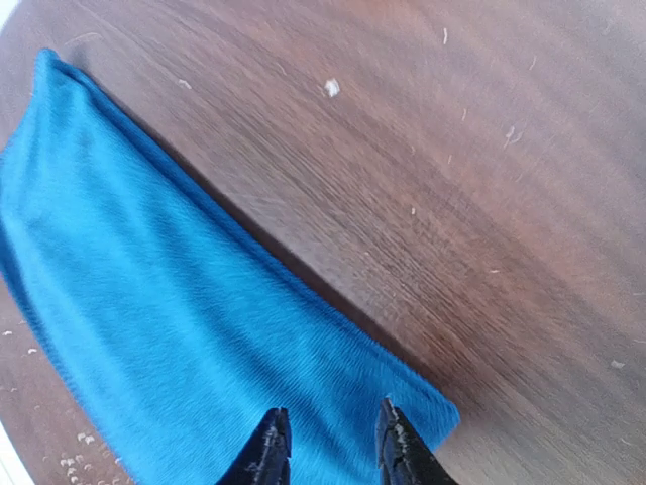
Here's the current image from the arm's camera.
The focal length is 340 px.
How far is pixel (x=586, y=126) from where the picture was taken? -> 10.7 centimetres
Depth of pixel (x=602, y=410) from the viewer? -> 9.5 centimetres
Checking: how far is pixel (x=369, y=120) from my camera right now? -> 13.0 centimetres
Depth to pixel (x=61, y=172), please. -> 17.1 centimetres
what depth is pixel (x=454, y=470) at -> 10.9 centimetres
